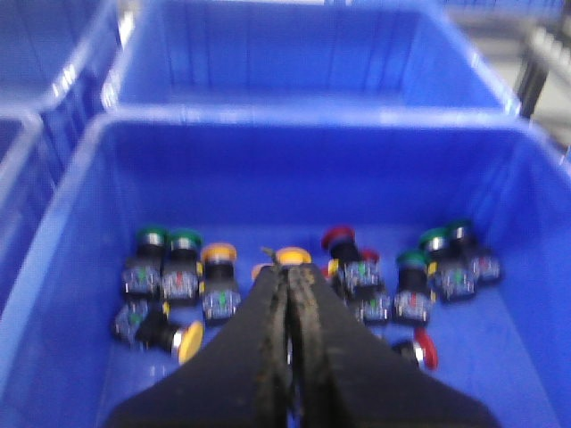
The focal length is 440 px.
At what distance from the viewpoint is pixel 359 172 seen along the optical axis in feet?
1.518

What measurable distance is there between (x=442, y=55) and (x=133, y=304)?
0.498m

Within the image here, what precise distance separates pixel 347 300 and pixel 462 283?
125 millimetres

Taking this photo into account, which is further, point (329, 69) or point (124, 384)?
point (329, 69)

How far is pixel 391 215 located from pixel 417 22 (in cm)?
34.3

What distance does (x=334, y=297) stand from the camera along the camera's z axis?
0.097m

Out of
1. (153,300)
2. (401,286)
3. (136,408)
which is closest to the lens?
(136,408)

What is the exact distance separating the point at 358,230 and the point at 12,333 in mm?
369

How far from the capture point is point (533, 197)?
16.62 inches

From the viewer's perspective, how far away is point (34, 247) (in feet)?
0.953

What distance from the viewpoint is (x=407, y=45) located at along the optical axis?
707mm

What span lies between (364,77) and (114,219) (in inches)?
19.22

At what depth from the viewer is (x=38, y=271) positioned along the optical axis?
0.279 metres

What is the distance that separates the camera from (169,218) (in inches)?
19.16

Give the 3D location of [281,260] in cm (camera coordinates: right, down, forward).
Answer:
(-0.5, 6.4, 42.2)

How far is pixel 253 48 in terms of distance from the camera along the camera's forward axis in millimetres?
694

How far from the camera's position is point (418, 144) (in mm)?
442

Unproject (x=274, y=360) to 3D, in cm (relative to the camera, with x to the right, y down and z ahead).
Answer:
(-0.2, 3.0, 7.9)

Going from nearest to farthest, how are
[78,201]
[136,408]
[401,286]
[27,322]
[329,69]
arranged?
1. [136,408]
2. [27,322]
3. [78,201]
4. [401,286]
5. [329,69]

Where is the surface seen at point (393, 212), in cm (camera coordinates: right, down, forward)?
(12.6, 2.2, 51.3)

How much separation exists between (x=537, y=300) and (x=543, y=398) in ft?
0.287

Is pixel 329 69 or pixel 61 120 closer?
pixel 61 120

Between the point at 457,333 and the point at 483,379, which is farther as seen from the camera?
the point at 457,333
